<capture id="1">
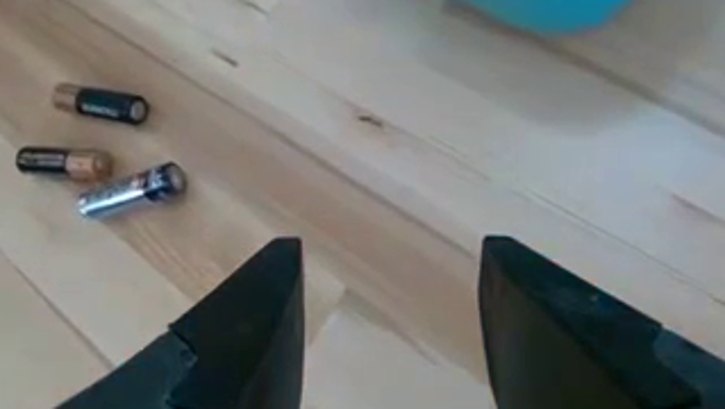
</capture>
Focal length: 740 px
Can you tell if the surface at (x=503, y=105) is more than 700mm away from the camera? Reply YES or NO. NO
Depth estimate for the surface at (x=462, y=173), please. 278mm
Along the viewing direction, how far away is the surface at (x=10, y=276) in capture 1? 349mm
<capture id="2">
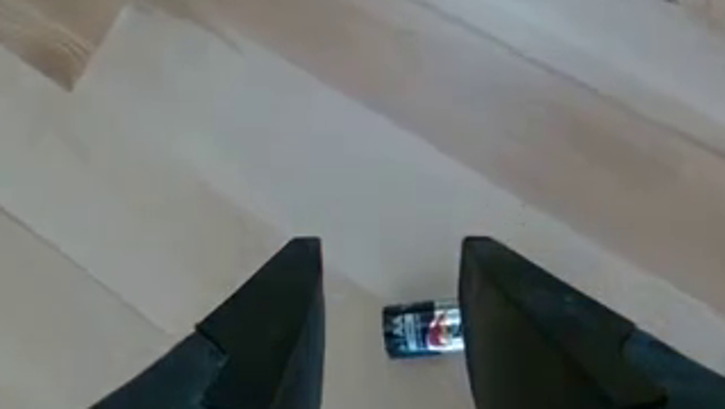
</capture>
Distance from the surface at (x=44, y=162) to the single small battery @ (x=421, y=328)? 130mm
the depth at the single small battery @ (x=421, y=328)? 195mm
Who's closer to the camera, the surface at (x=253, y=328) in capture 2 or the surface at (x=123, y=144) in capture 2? The surface at (x=253, y=328) in capture 2
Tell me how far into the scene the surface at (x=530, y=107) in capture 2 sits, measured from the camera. 205mm
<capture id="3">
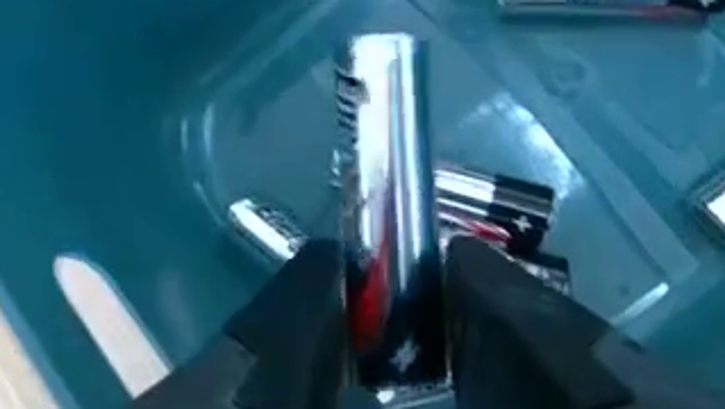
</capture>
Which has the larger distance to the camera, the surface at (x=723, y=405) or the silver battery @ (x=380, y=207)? The silver battery @ (x=380, y=207)
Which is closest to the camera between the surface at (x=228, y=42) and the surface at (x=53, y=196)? The surface at (x=53, y=196)
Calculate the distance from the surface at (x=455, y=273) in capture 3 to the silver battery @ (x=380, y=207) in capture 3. 13mm
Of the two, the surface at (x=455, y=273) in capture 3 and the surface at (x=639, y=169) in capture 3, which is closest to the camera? The surface at (x=455, y=273) in capture 3
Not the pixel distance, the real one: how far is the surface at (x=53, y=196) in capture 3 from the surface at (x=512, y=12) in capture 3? 110mm
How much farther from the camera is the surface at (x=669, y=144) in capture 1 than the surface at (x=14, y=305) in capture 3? 147mm
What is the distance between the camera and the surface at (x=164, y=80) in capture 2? 225mm
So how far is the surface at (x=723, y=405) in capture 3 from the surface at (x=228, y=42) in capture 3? 142mm
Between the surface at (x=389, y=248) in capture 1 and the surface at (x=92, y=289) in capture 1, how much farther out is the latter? 47mm
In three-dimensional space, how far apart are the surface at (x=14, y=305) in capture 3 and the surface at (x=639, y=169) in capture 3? 130mm
